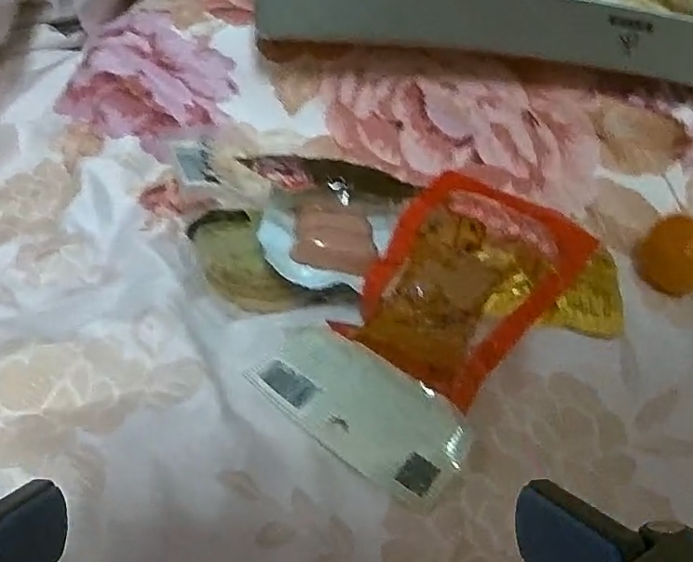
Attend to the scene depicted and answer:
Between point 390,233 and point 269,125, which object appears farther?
point 269,125

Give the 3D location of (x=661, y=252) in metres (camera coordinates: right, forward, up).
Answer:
(0.144, 0.295, 0.014)

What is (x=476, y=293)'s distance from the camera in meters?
0.253

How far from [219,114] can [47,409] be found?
202 millimetres

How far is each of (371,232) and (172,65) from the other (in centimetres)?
16.4

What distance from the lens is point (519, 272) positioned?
0.275m

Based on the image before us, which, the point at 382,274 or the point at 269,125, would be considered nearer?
the point at 382,274

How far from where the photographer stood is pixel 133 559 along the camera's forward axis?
172 millimetres

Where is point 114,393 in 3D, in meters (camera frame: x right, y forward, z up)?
(-0.075, 0.215, -0.036)

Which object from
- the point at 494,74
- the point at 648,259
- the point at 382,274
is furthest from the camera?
the point at 494,74

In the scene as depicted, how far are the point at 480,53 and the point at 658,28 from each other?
0.093 meters

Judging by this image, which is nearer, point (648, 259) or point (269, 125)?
point (648, 259)

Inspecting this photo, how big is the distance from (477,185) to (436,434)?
133 millimetres

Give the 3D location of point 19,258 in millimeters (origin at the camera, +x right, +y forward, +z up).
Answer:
(-148, 291, 12)

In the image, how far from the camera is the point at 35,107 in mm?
374

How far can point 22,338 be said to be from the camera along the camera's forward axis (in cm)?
22.7

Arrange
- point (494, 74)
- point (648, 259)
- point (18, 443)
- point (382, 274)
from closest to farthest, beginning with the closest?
point (18, 443), point (382, 274), point (648, 259), point (494, 74)

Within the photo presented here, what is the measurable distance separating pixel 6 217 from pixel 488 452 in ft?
0.819

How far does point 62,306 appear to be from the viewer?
26.5 cm

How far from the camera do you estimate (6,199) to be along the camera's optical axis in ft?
1.067

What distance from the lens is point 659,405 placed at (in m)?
0.246

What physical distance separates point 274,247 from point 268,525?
11.2 centimetres

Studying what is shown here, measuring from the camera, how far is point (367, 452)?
21.8 cm
